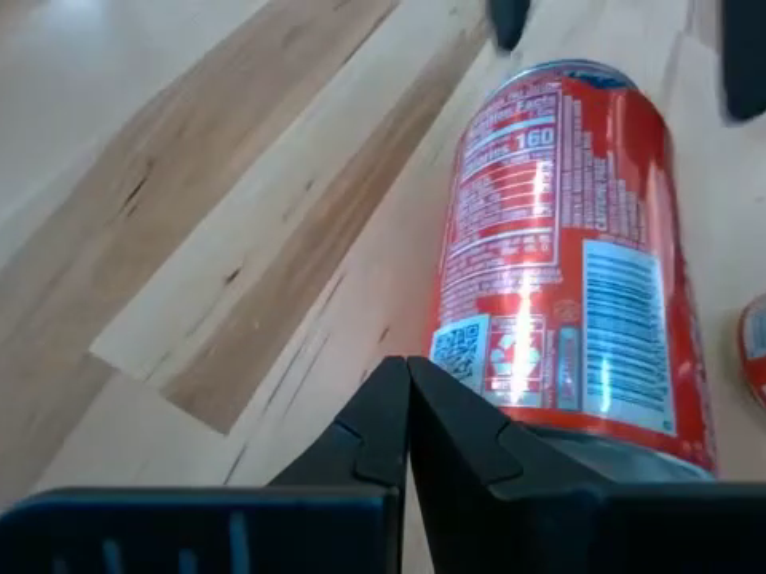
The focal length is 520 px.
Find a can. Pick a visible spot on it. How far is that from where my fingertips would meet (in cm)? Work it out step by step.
Where the fingertips would meet: pixel (408, 382), depth ≈ 11.0 cm
Can: pixel (565, 327), depth ≈ 10.3 cm
Forward = object depth − fingertip depth = 10.3 − 11.0 = -0.7 cm
Right of the fingertips ≈ 3.1 cm
Down from the fingertips ≈ -1.2 cm
Straight-line distance = √(forward² + right² + down²) = √((-0.7)² + 3.1² + (-1.2)²) = 3.4 cm
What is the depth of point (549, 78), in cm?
14.0
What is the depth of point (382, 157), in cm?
19.5
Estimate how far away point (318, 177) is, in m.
0.18
